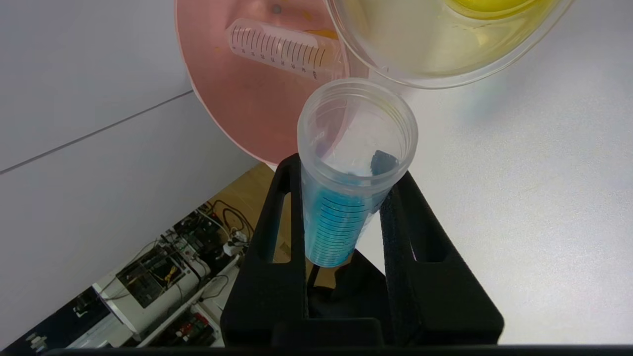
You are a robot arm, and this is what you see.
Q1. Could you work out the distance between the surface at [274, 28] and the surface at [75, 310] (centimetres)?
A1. 324.5

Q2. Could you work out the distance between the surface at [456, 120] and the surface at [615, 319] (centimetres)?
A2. 18.6

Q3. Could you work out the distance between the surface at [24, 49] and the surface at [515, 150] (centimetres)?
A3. 35.2

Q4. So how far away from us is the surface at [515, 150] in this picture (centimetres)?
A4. 21.2

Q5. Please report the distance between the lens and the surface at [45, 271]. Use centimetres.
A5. 44.9

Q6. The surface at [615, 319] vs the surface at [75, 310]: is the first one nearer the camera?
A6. Yes

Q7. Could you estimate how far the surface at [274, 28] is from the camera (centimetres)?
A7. 22.6

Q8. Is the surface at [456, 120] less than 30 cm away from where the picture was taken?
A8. Yes

